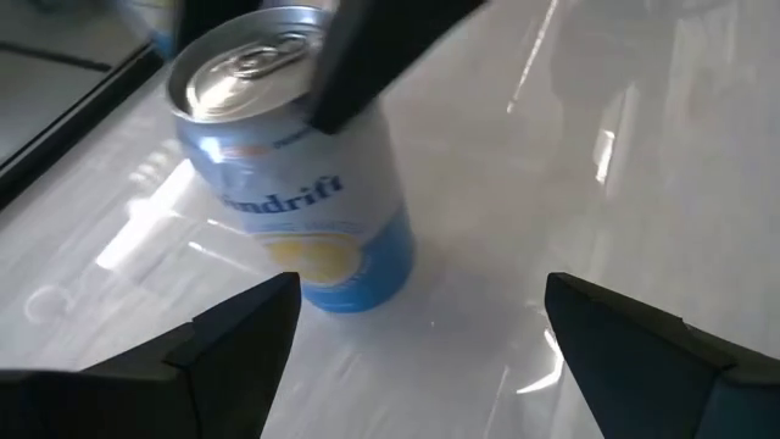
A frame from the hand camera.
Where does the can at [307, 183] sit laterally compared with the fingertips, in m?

Left 0.04 metres

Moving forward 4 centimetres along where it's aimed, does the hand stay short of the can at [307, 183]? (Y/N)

N

